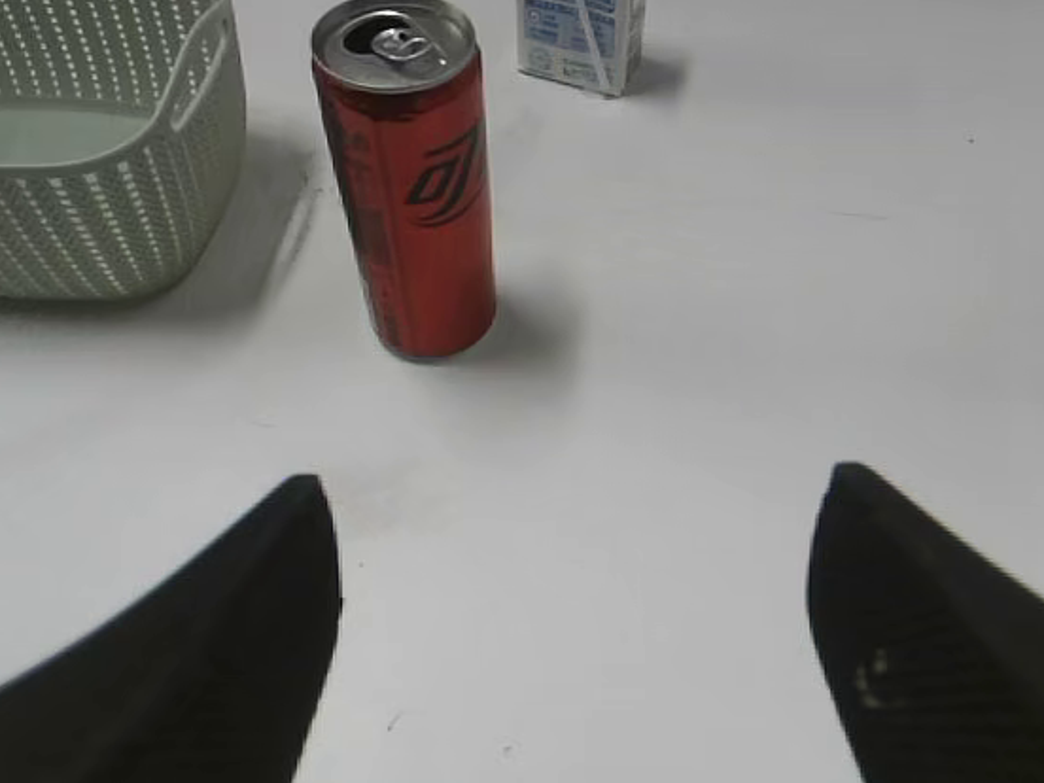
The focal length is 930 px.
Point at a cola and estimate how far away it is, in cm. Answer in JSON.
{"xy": [409, 176], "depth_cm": 30.5}
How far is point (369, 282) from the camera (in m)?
0.352
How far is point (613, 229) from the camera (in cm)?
42.7
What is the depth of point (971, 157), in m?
0.452
